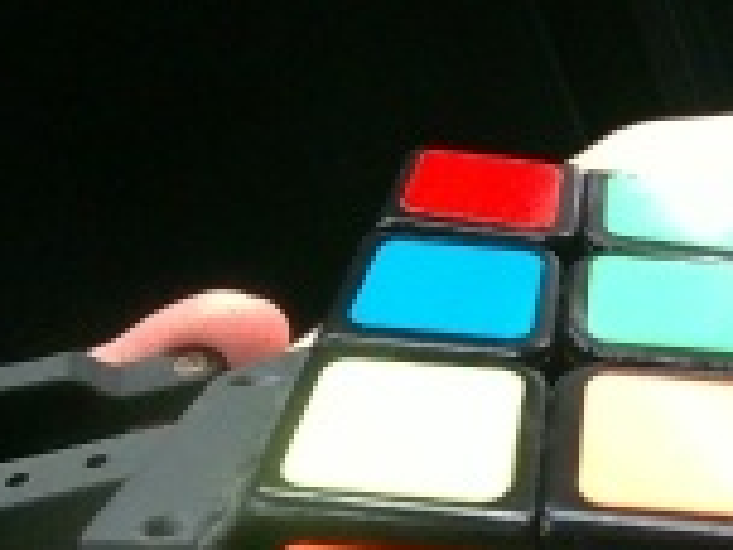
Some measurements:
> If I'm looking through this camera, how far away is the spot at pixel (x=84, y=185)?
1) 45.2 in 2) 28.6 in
1
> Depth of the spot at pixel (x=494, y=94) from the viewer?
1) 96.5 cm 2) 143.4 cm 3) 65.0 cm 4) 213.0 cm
2
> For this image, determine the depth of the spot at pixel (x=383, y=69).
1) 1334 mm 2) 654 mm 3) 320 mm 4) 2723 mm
1
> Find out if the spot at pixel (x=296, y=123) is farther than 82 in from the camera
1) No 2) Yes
1
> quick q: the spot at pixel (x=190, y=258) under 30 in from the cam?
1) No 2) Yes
1
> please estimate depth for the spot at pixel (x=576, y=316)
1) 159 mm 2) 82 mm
2
